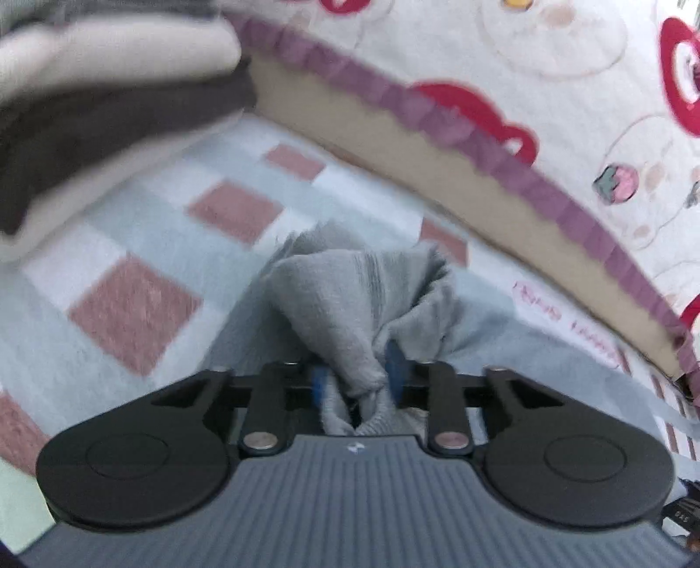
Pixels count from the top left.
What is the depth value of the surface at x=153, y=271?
The camera is 20.5 cm from the surface at x=153, y=271.

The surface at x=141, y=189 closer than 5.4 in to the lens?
nope

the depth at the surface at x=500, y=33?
The surface at x=500, y=33 sits about 29.1 cm away.

